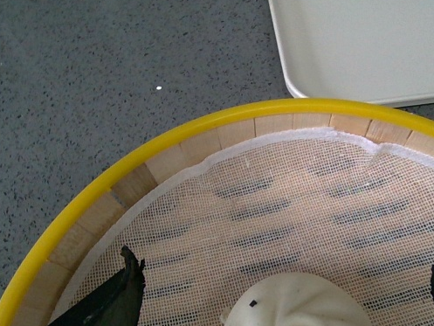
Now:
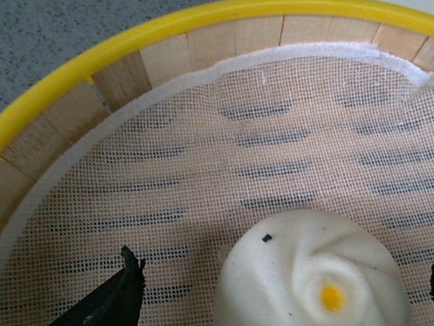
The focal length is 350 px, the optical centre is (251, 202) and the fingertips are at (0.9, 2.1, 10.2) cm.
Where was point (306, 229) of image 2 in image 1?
[284, 292]
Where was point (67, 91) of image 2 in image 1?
[93, 202]
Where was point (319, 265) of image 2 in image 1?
[293, 322]
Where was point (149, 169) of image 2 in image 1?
[161, 249]
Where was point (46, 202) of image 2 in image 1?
[82, 287]
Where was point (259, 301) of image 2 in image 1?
out of view
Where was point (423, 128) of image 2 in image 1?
[386, 187]
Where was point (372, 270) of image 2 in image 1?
[339, 321]
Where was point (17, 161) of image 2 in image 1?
[59, 260]
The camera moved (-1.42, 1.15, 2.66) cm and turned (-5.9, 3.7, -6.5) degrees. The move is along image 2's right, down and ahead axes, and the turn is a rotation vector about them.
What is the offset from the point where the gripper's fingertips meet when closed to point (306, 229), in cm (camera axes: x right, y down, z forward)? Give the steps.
Same point in image 1: (284, 292)
Lens distortion: small
Without the rotation = (284, 292) rotated by (5.9, -3.7, 6.5) degrees = (253, 256)
Shift in x = 253 - 306 = -53 px
Pixels from centre = 253 - 251 = 2 px
Depth = (focal length * move right - pixels from centre * move ahead) / shift = (350 * (-1.42) - 2 * 2.66) / (-53) = (-497 - 5.32) / (-53) = -502.32 / (-53) = 9.5 cm
Right of the camera = (x - centre x) * depth / focal length = (306 - 251) * 9.5 / 350 = 1.5 cm
Down from the camera = (y - centre y) * depth / focal length = (229 - 202) * 9.5 / 350 = 0.7 cm
From the fingertips = (right, down, depth) - fingertips = (1.5, 0.7, 9.5) - (0.9, 2.1, 10.2) = (0.6, -1.4, -0.7) cm
Would closing now pinch that exact spot? maybe
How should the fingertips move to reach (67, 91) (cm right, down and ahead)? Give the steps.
Same point in image 1: (93, 202)
Lens distortion: small
Without the rotation = (93, 202) rotated by (5.9, -3.7, 6.5) degrees = (67, 145)
Shift in y = 145 - 91 = 54 px
Pixels from centre = 145 - 202 = -57 px
Depth = (focal length * move down - pixels from centre * move ahead) / shift = (350 * 1.15 - (-57) * 2.66) / 54 = (402.5 - (-151.62)) / 54 = 554.12 / 54 = 10.3 cm
Right of the camera = (x - centre x) * depth / focal length = (67 - 251) * 10.3 / 350 = -5.4 cm
Down from the camera = (y - centre y) * depth / focal length = (91 - 202) * 10.3 / 350 = -3.3 cm
From the fingertips = (right, down, depth) - fingertips = (-5.4, -3.3, 10.3) - (0.9, 2.1, 10.2) = (-6.3, -5.4, 0.1) cm
Would closing now pinch that exact spot? no
